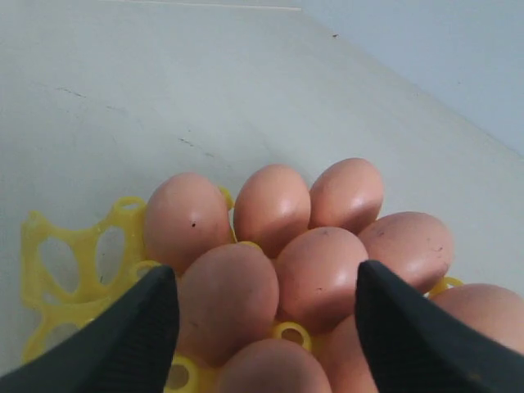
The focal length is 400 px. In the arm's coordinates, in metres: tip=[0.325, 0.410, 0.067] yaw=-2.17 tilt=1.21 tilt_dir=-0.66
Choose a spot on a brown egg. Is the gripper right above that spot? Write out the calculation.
Brown egg: at (272, 205)
Where the gripper would land: (247, 342)
Gap right in the image ≈ 0.013 m
Gap up in the image ≈ 0.079 m
Image right, in the arm's axes = (cos(yaw), sin(yaw)) = (cos(-2.17), sin(-2.17)) = (-0.564, -0.826)
Image up, in the arm's axes = (-sin(yaw), cos(yaw)) = (0.826, -0.564)
Move = gap right * image right + gap up * image up = 0.013 * (-0.564, -0.826) + 0.079 * (0.826, -0.564) = (0.058, -0.055) m
Goal = tip + move = (0.325, 0.410) + (0.058, -0.055) = (0.383, 0.355) m
Length of the move = sqrt(0.058^2 + (-0.055)^2) = 0.080 m
Lined up (within 0.02 m)? 0.080 >= 0.02, so no
